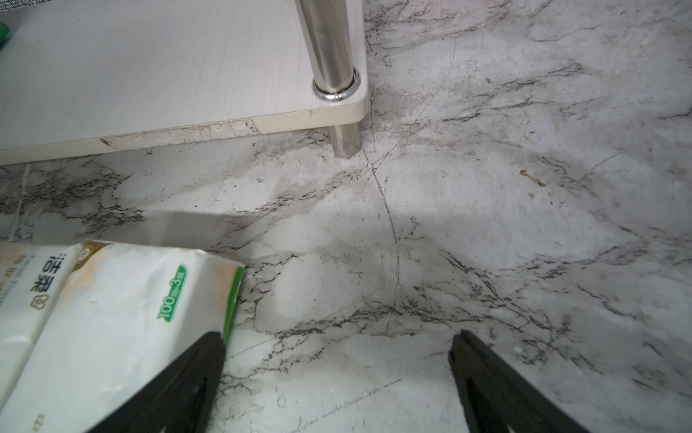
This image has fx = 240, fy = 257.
[INFO] depth diff pixel (541, 62) - pixel (149, 126): 47 mm
[INFO] pixel (240, 62) z distance from camera: 180 mm
[INFO] camera range to pixel (112, 316): 131 mm
[INFO] distance from camera to pixel (381, 358): 153 mm
[INFO] pixel (186, 290) range from camera: 137 mm
[INFO] pixel (240, 62) distance from pixel (424, 339): 220 mm
